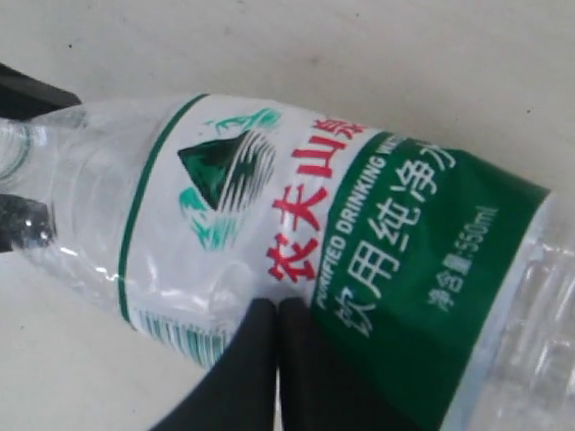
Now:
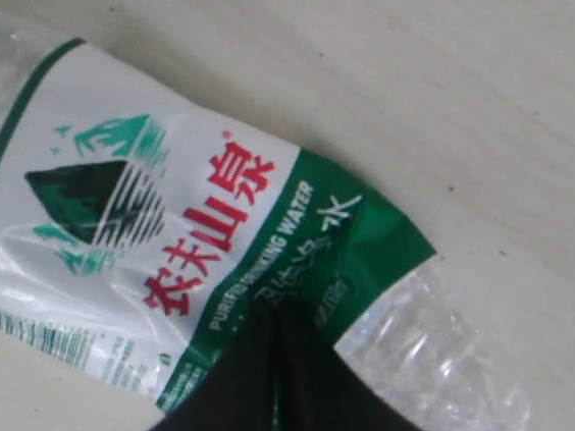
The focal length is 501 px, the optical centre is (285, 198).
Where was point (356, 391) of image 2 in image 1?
on the gripper
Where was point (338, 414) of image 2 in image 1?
on the gripper
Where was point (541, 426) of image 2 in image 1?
out of view
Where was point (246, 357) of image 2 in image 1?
on the gripper
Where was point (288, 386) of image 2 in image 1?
on the gripper
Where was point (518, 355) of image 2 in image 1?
out of view
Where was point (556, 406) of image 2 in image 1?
out of view
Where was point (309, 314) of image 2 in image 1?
on the gripper
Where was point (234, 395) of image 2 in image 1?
on the gripper
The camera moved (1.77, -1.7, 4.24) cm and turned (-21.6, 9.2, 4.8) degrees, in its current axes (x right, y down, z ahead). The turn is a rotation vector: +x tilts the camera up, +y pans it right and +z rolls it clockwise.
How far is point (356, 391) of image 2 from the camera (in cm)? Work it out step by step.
In image 1: it moves with the camera, so can't triangulate
Depth ≈ 7.8 cm
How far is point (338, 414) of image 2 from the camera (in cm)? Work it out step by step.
In image 1: it moves with the camera, so can't triangulate
Depth ≈ 7.1 cm
